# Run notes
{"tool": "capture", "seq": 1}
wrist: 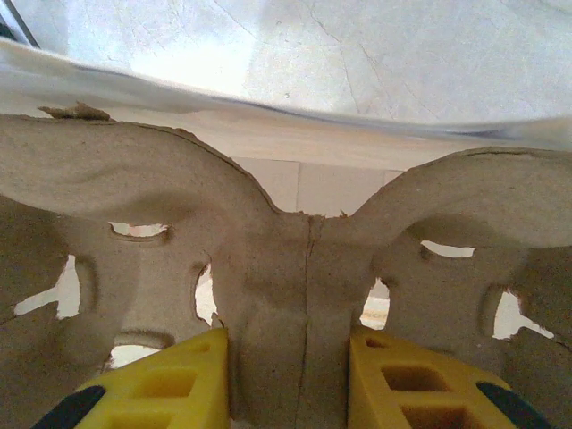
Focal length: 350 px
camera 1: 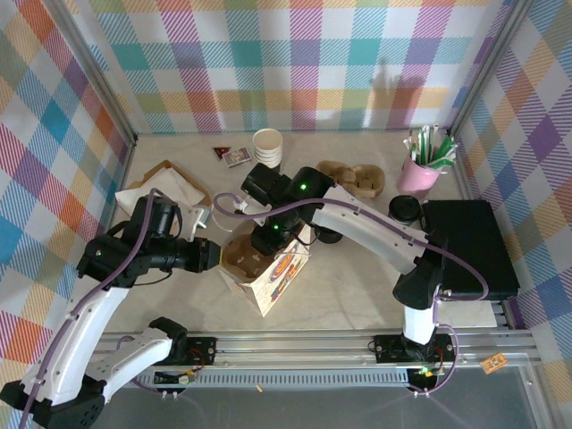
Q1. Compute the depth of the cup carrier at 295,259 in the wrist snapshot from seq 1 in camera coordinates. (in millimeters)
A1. 81 millimetres

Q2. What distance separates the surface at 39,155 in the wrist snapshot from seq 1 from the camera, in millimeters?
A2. 74 millimetres

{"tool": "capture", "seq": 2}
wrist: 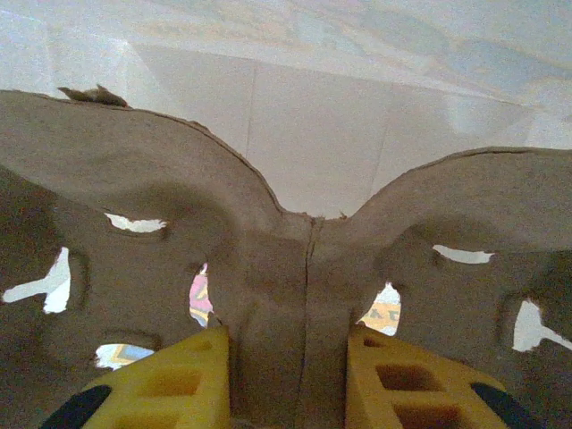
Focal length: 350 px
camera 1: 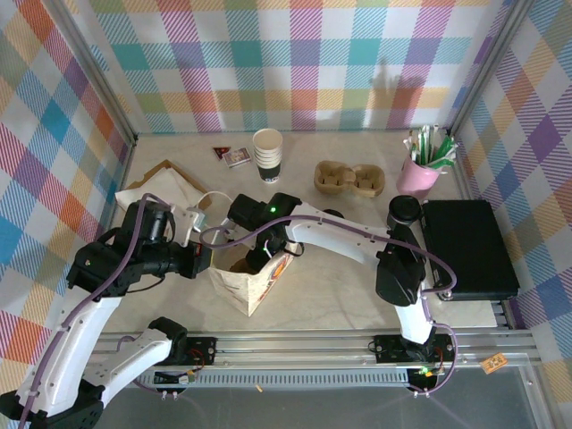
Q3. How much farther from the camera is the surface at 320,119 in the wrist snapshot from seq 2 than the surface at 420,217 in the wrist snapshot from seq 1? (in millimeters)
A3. 115 millimetres

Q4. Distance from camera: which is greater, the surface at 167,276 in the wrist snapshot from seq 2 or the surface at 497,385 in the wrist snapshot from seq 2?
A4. the surface at 167,276 in the wrist snapshot from seq 2

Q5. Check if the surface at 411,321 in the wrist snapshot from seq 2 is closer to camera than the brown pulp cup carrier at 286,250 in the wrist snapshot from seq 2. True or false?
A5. false

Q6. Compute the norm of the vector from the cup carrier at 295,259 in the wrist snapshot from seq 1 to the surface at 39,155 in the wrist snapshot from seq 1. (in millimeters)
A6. 60 millimetres

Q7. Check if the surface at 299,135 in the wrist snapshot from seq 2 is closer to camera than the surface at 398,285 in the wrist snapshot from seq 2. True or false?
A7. false

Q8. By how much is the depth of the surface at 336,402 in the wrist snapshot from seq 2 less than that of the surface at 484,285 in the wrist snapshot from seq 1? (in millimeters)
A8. 27 millimetres

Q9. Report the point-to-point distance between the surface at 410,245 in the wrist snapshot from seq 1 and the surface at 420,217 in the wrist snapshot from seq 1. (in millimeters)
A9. 28 millimetres

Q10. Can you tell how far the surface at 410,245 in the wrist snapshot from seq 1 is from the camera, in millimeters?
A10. 104 millimetres

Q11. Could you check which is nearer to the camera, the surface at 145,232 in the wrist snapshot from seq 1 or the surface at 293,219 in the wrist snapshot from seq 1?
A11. the surface at 293,219 in the wrist snapshot from seq 1

